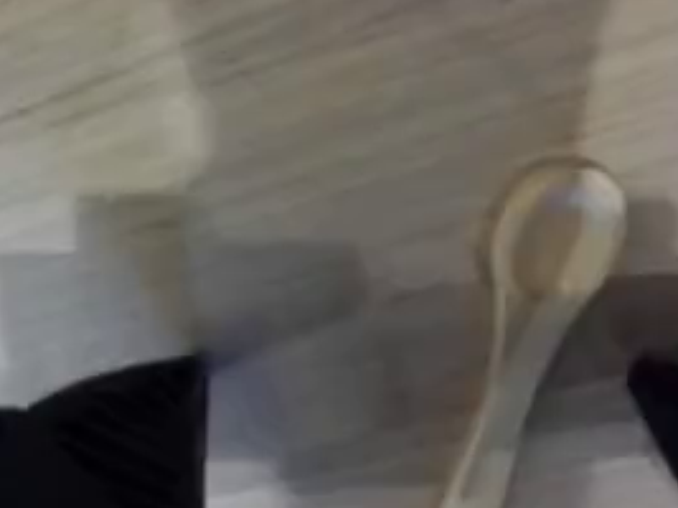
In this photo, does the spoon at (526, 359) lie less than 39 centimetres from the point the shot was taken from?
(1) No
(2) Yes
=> (2) Yes
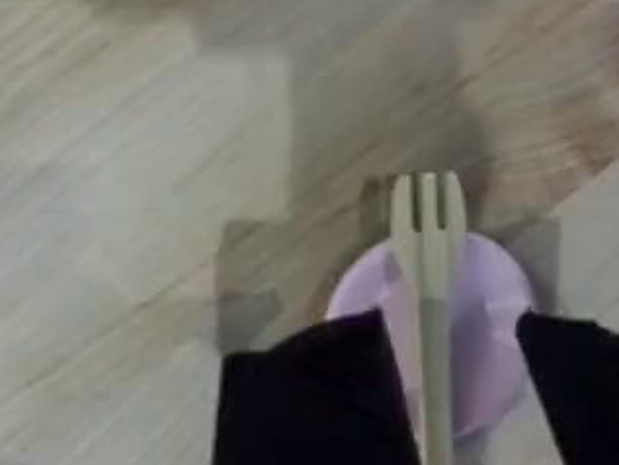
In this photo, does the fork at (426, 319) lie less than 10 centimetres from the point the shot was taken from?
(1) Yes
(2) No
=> (2) No
